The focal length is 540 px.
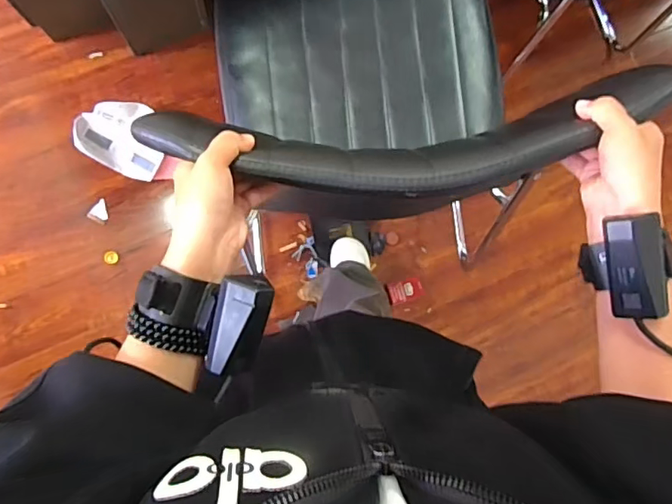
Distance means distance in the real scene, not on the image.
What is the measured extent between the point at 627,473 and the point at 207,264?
0.28 meters

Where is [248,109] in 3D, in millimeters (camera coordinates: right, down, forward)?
(-135, -218, 820)

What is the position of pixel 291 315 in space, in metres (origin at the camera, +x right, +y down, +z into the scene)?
(-0.111, 0.158, 1.328)

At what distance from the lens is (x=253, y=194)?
44.5 cm

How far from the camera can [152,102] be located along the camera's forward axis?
1.33 m

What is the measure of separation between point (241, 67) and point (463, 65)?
342 millimetres

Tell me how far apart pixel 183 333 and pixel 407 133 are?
532mm

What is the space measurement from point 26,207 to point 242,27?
0.88m

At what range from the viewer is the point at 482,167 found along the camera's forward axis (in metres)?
0.41

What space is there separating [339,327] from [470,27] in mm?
527

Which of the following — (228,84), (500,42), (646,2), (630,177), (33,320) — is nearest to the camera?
(630,177)

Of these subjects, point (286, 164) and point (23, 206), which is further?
point (23, 206)

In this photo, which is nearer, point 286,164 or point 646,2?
point 286,164

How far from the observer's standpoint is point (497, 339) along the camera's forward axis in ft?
4.62

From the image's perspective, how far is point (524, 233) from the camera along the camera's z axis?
4.456 feet

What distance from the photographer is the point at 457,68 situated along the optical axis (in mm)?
816

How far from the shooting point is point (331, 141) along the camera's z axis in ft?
2.62

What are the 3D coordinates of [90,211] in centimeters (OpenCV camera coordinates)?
(-58.5, -9.6, 128.0)

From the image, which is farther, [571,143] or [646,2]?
[646,2]

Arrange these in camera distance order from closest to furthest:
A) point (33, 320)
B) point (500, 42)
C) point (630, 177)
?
point (630, 177) < point (33, 320) < point (500, 42)

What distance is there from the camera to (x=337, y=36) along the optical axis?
2.720 feet

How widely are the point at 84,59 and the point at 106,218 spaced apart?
15.66 inches

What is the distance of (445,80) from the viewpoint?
0.81 m
